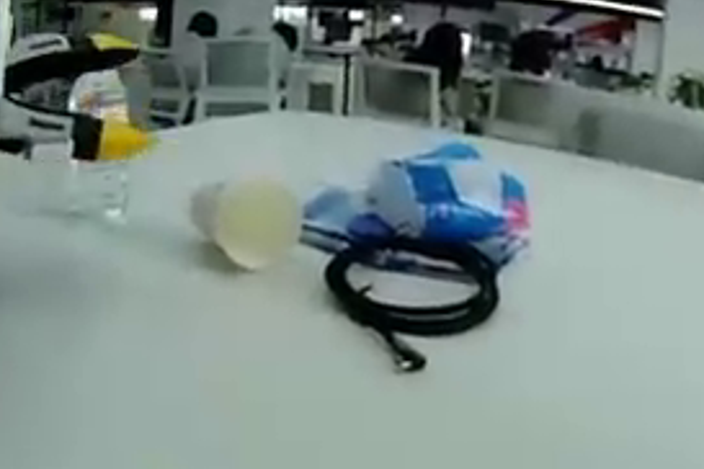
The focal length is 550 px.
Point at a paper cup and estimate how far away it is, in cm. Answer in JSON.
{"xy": [246, 217], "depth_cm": 43.3}
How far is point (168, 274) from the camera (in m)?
0.419
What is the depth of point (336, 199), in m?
0.565
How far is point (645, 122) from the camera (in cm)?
114.0
